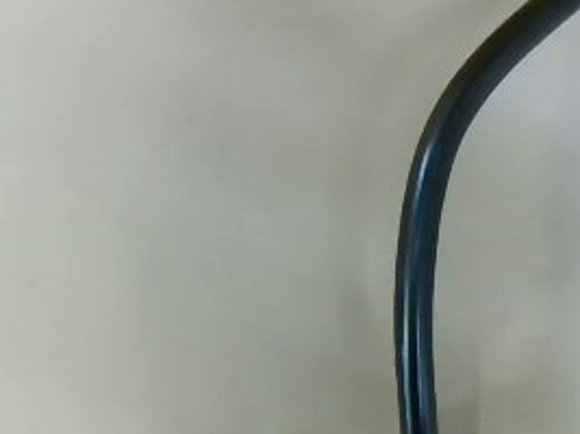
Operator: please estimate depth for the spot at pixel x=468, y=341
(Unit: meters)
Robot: ~0.158 m.
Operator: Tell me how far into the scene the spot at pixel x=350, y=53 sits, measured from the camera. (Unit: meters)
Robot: ~0.150 m.
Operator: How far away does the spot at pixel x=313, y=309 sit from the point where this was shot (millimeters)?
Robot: ~161 mm.
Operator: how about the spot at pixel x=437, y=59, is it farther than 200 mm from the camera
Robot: No.
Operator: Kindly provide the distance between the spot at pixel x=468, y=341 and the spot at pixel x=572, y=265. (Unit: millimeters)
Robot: ~27 mm.
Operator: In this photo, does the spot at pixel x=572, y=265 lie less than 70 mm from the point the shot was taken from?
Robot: No.
